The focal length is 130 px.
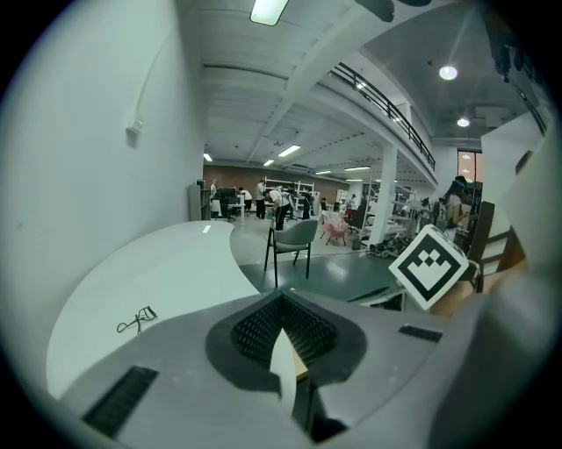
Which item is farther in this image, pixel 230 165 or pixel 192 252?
pixel 230 165

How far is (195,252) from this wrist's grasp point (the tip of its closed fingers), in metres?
0.527

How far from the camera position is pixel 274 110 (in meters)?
2.097

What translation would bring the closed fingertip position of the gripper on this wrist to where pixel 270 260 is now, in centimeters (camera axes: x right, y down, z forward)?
(-16.5, 49.6, 204.5)

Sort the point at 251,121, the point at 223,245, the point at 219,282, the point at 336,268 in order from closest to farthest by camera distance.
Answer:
the point at 219,282, the point at 223,245, the point at 336,268, the point at 251,121

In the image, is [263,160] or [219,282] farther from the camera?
[263,160]

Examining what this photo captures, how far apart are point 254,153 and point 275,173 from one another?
1.137 meters

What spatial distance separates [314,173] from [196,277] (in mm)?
5510

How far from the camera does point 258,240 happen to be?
3.253m

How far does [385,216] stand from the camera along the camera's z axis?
258.5 centimetres

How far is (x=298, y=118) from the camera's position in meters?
2.370

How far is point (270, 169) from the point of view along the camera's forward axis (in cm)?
514.0

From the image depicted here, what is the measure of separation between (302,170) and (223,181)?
3.197 m

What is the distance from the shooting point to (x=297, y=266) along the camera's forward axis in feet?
6.253

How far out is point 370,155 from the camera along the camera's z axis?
3784 millimetres

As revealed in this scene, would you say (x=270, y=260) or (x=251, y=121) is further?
(x=251, y=121)

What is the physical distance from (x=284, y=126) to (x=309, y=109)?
0.915 meters

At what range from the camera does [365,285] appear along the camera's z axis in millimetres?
1496

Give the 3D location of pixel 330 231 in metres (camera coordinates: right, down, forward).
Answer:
(1.456, 0.121, 3.648)

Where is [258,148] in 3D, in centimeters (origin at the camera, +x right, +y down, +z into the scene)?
(-74.8, -281.0, 432.8)

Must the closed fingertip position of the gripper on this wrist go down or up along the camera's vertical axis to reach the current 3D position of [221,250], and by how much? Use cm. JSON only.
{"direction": "down", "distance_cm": 4.8}

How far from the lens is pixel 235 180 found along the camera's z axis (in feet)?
16.499

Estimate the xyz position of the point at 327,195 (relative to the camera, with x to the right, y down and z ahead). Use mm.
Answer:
(1996, -1301, 5327)

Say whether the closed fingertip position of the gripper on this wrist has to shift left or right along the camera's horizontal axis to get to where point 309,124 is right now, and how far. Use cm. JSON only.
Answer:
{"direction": "right", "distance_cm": 68.0}

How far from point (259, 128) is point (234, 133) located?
0.813 meters

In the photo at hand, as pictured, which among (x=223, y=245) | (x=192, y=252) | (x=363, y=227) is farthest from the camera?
(x=363, y=227)

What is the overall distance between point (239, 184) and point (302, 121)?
344.6 centimetres
